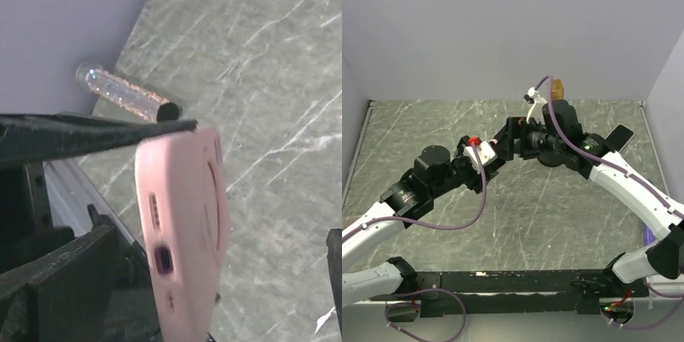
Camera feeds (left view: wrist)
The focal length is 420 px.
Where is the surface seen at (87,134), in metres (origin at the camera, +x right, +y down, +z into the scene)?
(-0.032, -0.014, 0.173)

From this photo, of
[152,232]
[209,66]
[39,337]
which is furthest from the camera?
[209,66]

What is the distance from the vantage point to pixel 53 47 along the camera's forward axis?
0.686 metres

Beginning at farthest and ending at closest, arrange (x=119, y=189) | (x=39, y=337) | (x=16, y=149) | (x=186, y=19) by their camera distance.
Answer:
(x=119, y=189) → (x=186, y=19) → (x=16, y=149) → (x=39, y=337)

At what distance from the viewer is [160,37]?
0.639m

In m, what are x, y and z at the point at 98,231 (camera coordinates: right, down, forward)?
(-0.023, 0.019, 0.140)

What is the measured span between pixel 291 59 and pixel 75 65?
15.23 inches

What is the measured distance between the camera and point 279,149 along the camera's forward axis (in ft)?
1.519

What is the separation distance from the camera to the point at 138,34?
0.676m

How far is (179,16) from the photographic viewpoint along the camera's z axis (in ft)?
2.016

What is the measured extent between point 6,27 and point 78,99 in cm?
16.1

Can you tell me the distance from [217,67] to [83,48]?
0.868ft

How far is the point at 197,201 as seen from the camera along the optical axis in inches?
5.84

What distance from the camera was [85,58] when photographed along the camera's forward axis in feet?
2.368

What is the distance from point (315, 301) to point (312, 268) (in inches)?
1.30

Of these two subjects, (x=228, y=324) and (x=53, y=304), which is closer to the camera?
(x=53, y=304)

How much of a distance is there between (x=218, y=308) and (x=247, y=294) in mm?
46

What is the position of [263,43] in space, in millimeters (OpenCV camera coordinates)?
(111, -154, 500)

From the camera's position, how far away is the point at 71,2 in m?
0.662

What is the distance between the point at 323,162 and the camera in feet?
1.382

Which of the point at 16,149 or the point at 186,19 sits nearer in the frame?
the point at 16,149

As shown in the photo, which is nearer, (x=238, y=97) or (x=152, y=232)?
(x=152, y=232)

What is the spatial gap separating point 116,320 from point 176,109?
422 mm
